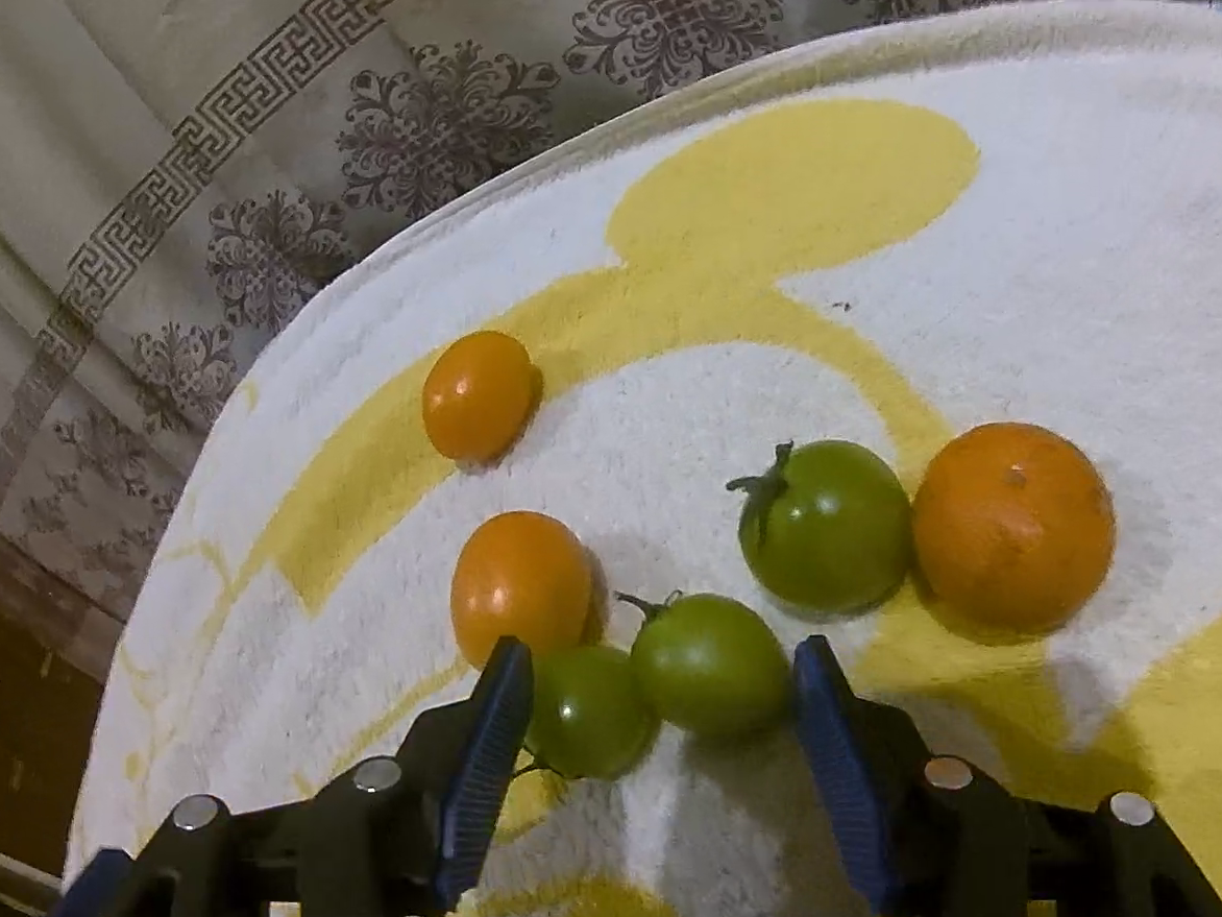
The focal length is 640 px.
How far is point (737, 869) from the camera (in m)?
0.110
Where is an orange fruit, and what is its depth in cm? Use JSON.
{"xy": [1015, 521], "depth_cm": 9.4}
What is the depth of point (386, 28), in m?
0.301
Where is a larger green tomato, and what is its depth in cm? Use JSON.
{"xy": [823, 521], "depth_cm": 11.3}
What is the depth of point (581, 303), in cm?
22.6
